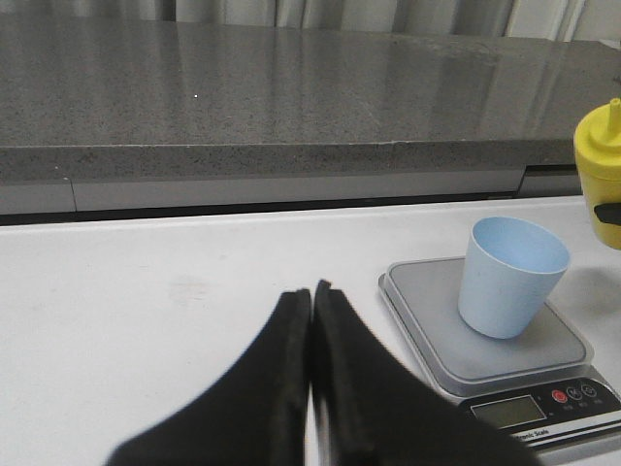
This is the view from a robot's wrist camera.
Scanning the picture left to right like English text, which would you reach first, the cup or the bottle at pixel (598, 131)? The cup.
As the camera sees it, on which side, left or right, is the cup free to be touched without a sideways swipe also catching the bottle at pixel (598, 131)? Left.
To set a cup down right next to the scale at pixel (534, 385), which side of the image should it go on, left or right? Right.
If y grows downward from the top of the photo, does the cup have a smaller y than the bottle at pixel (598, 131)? No.
